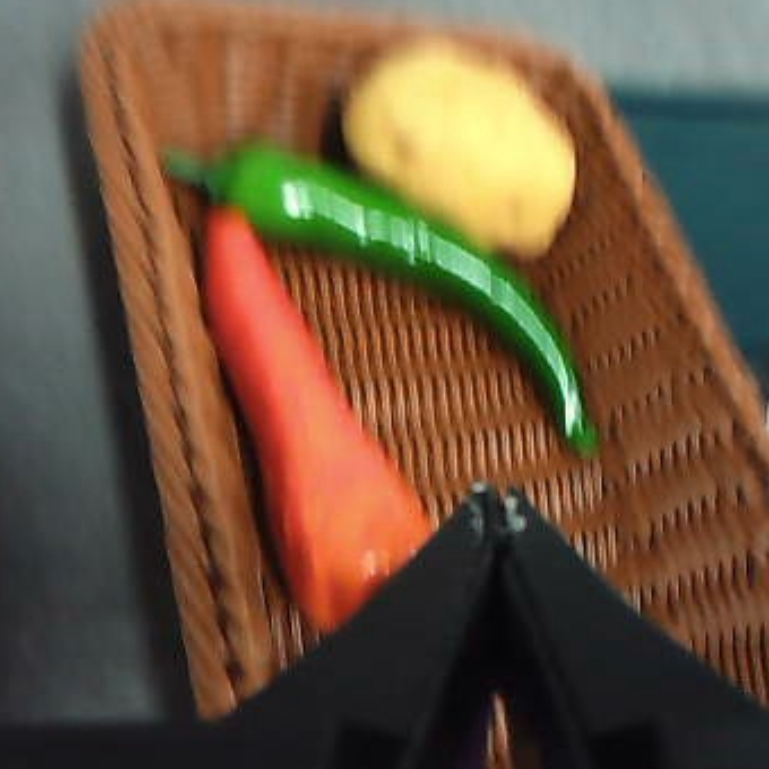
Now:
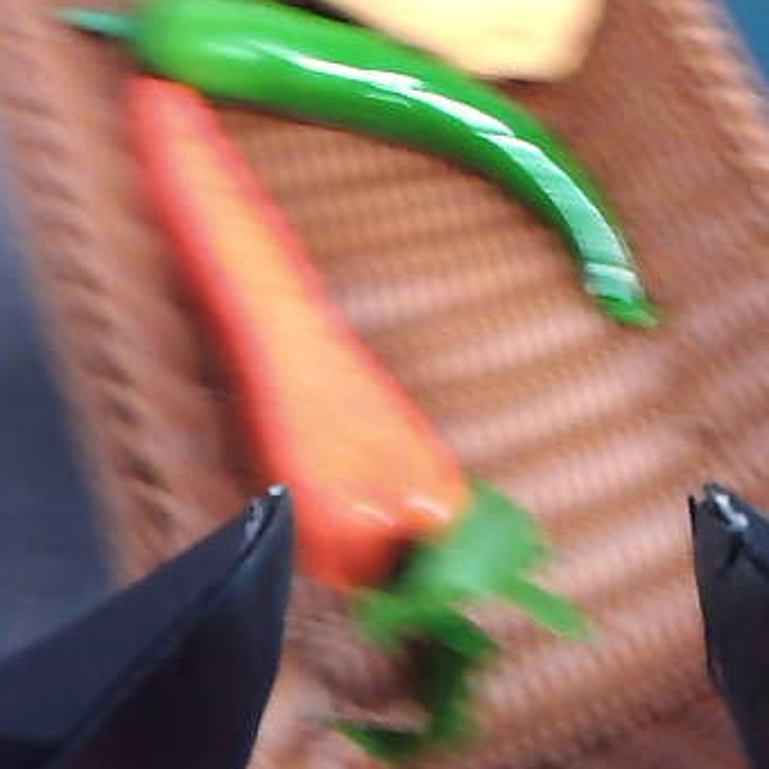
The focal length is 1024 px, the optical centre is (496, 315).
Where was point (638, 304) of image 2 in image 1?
[590, 434]
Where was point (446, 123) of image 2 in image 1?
[449, 274]
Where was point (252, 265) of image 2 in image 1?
[288, 359]
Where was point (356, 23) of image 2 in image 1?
[387, 192]
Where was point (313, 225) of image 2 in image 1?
[332, 340]
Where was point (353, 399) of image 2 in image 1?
[358, 470]
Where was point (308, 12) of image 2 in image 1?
[351, 179]
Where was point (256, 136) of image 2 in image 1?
[294, 269]
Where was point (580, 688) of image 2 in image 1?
moved
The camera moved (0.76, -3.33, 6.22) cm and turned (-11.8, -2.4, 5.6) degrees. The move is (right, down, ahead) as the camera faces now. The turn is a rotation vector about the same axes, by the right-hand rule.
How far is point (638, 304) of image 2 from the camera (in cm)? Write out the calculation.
Match in image 1: (590, 434)
Lens distortion: small
Corrected for the turn = (590, 434) rotated by (11.8, 2.4, -5.6) degrees = (634, 211)
Shift in y = 211 - 304 = -93 px
Pixels from centre = 211 - 315 = -104 px
Depth = (focal length * move down - pixels from centre * move ahead) / shift = (1024 * (-3.33) - (-104) * 6.22) / (-93) = (-3409.92 - (-646.88)) / (-93) = -2763.04 / (-93) = 29.7 cm
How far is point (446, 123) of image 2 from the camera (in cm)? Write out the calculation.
Match in image 1: (449, 274)
Lens distortion: small
Corrected for the turn = (449, 274) rotated by (11.8, 2.4, -5.6) degrees = (477, 61)
Shift in y = 61 - 123 = -62 px
Pixels from centre = 61 - 315 = -254 px
Depth = (focal length * move down - pixels from centre * move ahead) / shift = (1024 * (-3.33) - (-254) * 6.22) / (-62) = (-3409.92 - (-1579.88)) / (-62) = -1830.04 / (-62) = 29.5 cm
